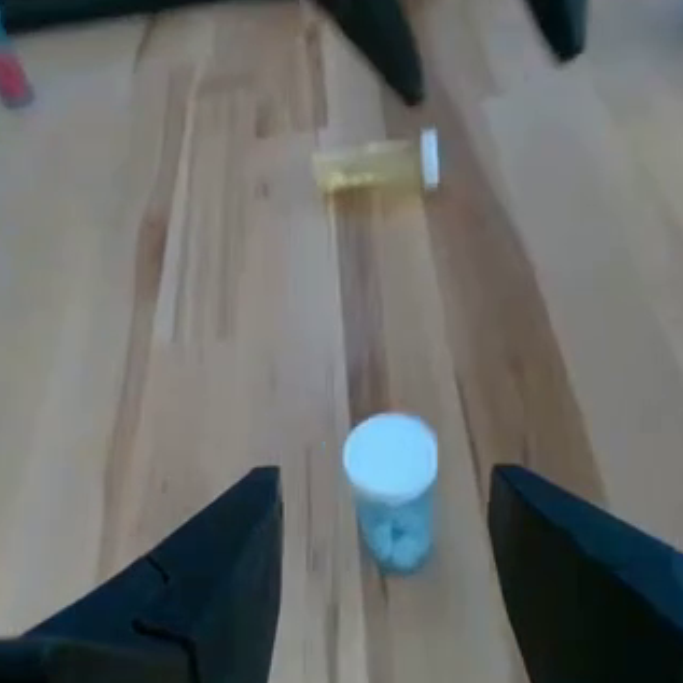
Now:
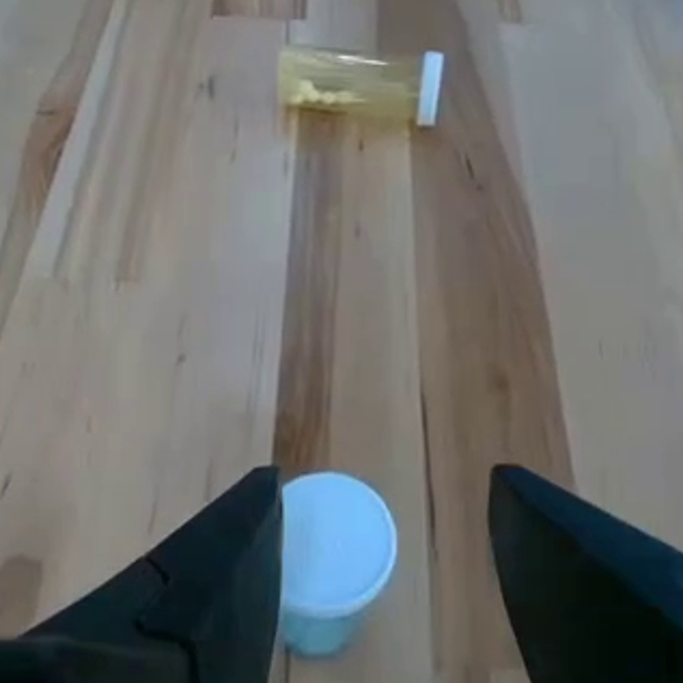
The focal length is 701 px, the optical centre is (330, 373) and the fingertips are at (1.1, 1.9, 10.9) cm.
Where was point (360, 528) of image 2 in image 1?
[413, 448]
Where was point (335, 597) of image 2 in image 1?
[402, 487]
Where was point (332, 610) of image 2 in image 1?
[402, 495]
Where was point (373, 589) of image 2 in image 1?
[430, 476]
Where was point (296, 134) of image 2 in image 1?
[334, 213]
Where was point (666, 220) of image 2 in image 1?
[634, 221]
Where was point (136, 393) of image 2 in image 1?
[245, 409]
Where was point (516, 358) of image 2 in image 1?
[526, 348]
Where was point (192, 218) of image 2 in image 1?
[266, 286]
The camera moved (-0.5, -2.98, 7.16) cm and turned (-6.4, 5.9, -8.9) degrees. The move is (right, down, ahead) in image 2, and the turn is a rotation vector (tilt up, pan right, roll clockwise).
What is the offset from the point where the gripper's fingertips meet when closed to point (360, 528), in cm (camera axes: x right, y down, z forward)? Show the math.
Match in image 1: (413, 448)
Lens distortion: small
With the camera's turn undone = (413, 448) rotated by (6.4, -5.9, 8.9) degrees = (334, 376)
Parallax in y = 376 - 528 = -152 px
Pixels from centre = 376 - 373 = 3 px
Depth = (focal length * move down - pixels from centre * move ahead) / parallax = (701 * (-2.98) - 3 * 7.16) / (-152) = (-2088.98 - 21.48) / (-152) = -2110.46 / (-152) = 13.9 cm
Right of the camera = (x - centre x) * depth / focal length = (360 - 330) * 13.9 / 701 = 0.6 cm
Down from the camera = (y - centre y) * depth / focal length = (528 - 373) * 13.9 / 701 = 3.1 cm
Offset = (right, down, depth) - fingertips = (0.6, 3.1, 13.9) - (1.1, 1.9, 10.9) = (-0.5, 1.2, 3.0) cm
Between the fingers? no
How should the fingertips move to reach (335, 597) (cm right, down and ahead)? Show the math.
Match in image 1: (402, 487)
Lens distortion: small
With the camera's turn undone = (402, 487) rotated by (6.4, -5.9, 8.9) degrees = (317, 412)
Parallax in y = 412 - 597 = -185 px
Pixels from centre = 412 - 373 = 39 px
Depth = (focal length * move down - pixels from centre * move ahead) / parallax = (701 * (-2.98) - 39 * 7.16) / (-185) = (-2088.98 - 279.24) / (-185) = -2368.22 / (-185) = 12.8 cm
Right of the camera = (x - centre x) * depth / focal length = (335 - 330) * 12.8 / 701 = 0.1 cm
Down from the camera = (y - centre y) * depth / focal length = (597 - 373) * 12.8 / 701 = 4.1 cm
Offset = (right, down, depth) - fingertips = (0.1, 4.1, 12.8) - (1.1, 1.9, 10.9) = (-1.0, 2.2, 1.9) cm
Between the fingers? no
